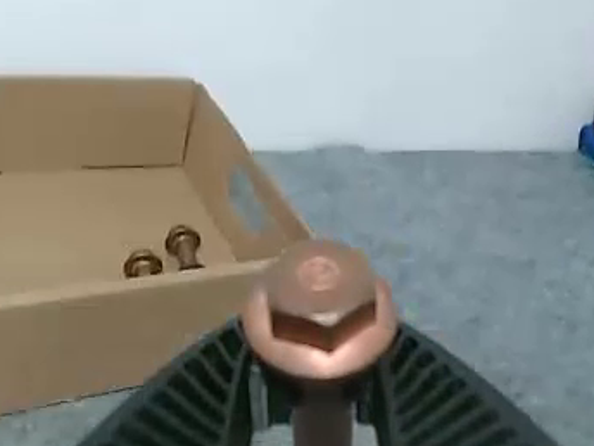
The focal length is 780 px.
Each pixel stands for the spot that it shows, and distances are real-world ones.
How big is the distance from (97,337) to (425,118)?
0.38 m

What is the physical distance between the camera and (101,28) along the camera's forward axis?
51.0 centimetres

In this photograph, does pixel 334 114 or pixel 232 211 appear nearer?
pixel 232 211

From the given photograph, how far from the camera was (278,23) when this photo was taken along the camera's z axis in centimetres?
55.3

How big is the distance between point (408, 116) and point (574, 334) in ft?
0.77

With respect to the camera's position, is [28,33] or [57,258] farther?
[28,33]

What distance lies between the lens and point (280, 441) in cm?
38.2

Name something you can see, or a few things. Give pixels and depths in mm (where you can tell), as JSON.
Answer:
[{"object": "cardboard box", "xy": [56, 322], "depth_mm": 338}, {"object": "copper bolt", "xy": [316, 374]}]

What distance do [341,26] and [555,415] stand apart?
310 millimetres

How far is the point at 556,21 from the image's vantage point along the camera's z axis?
0.64 metres

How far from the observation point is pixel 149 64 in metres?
0.54

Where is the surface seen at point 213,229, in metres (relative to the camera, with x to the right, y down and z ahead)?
(-0.053, 0.004, 0.500)

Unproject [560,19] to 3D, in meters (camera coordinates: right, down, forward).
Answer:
(0.224, -0.173, 0.645)

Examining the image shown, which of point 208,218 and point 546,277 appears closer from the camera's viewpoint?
point 208,218

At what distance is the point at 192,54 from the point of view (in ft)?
1.78

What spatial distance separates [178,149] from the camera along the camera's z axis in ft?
1.77

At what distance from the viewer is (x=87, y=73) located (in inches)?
20.68

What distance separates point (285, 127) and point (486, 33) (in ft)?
0.60
